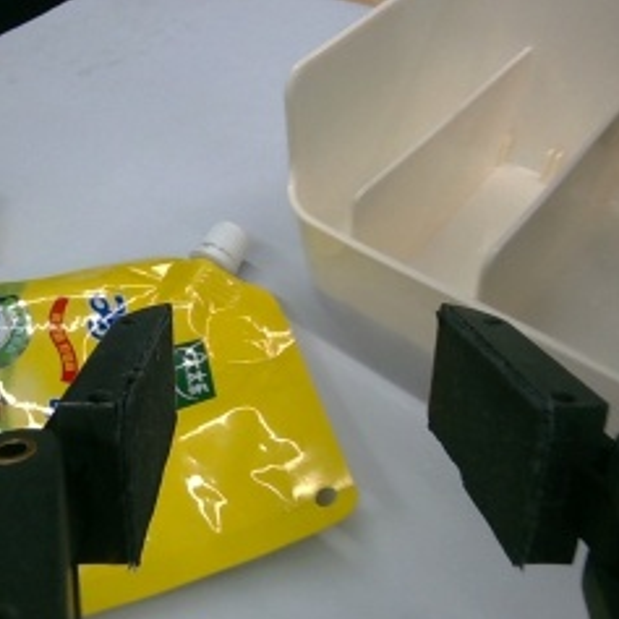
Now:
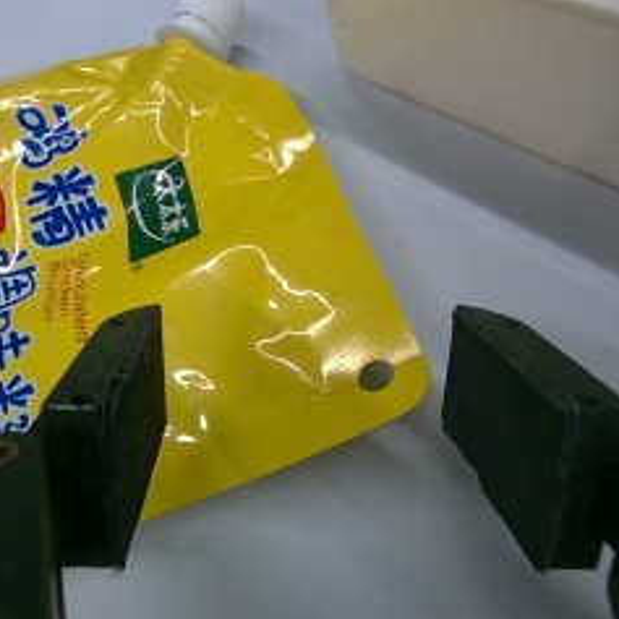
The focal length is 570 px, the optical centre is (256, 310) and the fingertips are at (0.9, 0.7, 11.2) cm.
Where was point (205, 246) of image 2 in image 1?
[219, 405]
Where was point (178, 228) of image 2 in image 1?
[201, 391]
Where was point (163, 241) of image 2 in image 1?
[190, 399]
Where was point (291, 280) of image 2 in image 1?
[276, 432]
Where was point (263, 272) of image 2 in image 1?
[258, 425]
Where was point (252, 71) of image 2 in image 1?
[252, 284]
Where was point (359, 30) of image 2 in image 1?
[324, 263]
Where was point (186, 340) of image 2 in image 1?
[206, 467]
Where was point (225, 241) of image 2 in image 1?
[233, 403]
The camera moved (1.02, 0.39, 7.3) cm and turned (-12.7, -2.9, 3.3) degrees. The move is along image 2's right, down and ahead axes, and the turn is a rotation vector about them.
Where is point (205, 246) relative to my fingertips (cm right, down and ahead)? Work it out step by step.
Same point in image 1: (219, 405)
Lens distortion: small
With the camera's turn undone = (219, 405) rotated by (12.7, 2.9, -3.3) degrees = (250, 279)
Parallax in x = 250 - 205 = 45 px
Pixels from centre = 250 - 256 = -6 px
Depth = (focal length * move right - pixels from centre * move ahead) / parallax = (570 * 1.02 - (-6) * 7.3) / 45 = (581.4 - (-43.8)) / 45 = 625.2 / 45 = 13.9 cm
Right of the camera = (x - centre x) * depth / focal length = (205 - 256) * 13.9 / 570 = -1.2 cm
Down from the camera = (y - centre y) * depth / focal length = (246 - 310) * 13.9 / 570 = -1.6 cm
Offset = (right, down, depth) - fingertips = (-1.2, -1.6, 13.9) - (0.9, 0.7, 11.2) = (-2.1, -2.3, 2.7) cm
Would the fingertips close on that exact spot? no
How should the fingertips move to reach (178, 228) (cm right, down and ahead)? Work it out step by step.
Same point in image 1: (201, 391)
Lens distortion: small
With the camera's turn undone = (201, 391) rotated by (12.7, 2.9, -3.3) degrees = (231, 266)
Parallax in x = 231 - 178 = 53 px
Pixels from centre = 231 - 256 = -25 px
Depth = (focal length * move right - pixels from centre * move ahead) / parallax = (570 * 1.02 - (-25) * 7.3) / 53 = (581.4 - (-182.5)) / 53 = 763.9 / 53 = 14.4 cm
Right of the camera = (x - centre x) * depth / focal length = (178 - 256) * 14.4 / 570 = -2.0 cm
Down from the camera = (y - centre y) * depth / focal length = (228 - 310) * 14.4 / 570 = -2.1 cm
Offset = (right, down, depth) - fingertips = (-2.0, -2.1, 14.4) - (0.9, 0.7, 11.2) = (-2.9, -2.8, 3.2) cm
Would the fingertips close on that exact spot? no
